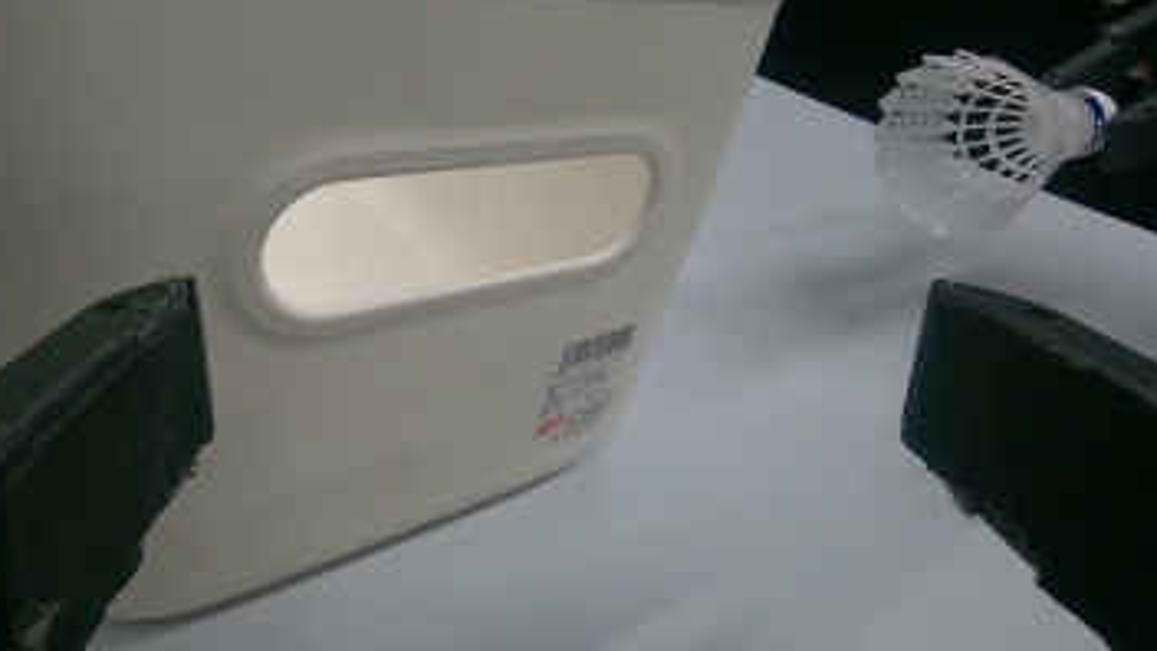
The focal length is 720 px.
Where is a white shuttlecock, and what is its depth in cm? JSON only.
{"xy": [977, 133], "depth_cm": 25.4}
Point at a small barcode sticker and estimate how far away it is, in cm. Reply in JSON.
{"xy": [583, 386], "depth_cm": 20.1}
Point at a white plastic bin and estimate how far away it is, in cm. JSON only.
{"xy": [346, 87], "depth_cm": 11.6}
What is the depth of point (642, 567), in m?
0.200
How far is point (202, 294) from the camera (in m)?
0.122
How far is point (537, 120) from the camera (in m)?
0.141
